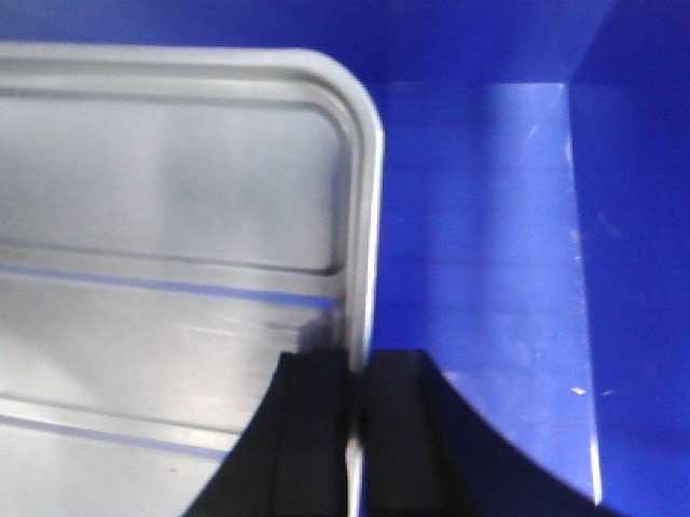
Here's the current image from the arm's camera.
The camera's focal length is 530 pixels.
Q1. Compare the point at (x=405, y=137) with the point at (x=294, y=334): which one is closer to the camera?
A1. Pretty sure it's the point at (x=294, y=334).

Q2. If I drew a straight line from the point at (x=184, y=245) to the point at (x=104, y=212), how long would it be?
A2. roughly 2.4cm

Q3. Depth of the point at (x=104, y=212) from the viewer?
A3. The camera is 13.9cm from the point at (x=104, y=212).

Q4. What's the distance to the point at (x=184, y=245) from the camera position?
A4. 13.5cm.

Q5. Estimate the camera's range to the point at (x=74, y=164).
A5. The depth is 14.1cm.

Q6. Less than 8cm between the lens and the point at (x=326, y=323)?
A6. no

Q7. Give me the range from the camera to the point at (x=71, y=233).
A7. Close to 14.0cm.

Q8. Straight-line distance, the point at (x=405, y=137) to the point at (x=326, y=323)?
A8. Estimated: 23.0cm.

